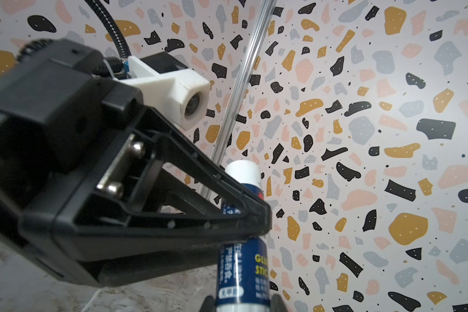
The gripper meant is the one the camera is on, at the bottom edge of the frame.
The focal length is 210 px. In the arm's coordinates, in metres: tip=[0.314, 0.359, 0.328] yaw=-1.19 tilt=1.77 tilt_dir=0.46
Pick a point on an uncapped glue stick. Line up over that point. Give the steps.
Uncapped glue stick: at (244, 266)
Where the gripper would land: (240, 306)
Error right in the picture ≈ -0.005 m
Error up in the picture ≈ 0.003 m
Picture right, in the arm's axes = (cos(yaw), sin(yaw)) = (cos(-1.19), sin(-1.19)) = (0.372, -0.928)
Picture up, in the arm's axes = (-sin(yaw), cos(yaw)) = (0.928, 0.372)
Move = error right × picture right + error up × picture up = -0.005 × (0.372, -0.928) + 0.003 × (0.928, 0.372) = (0.001, 0.006) m
Target = tip + move = (0.314, 0.359) + (0.001, 0.006) = (0.315, 0.365) m
Distance to move = √(0.001² + 0.006²) = 0.006 m
Lined up before moving (within 0.02 m)? 0.006 < 0.02, so yes
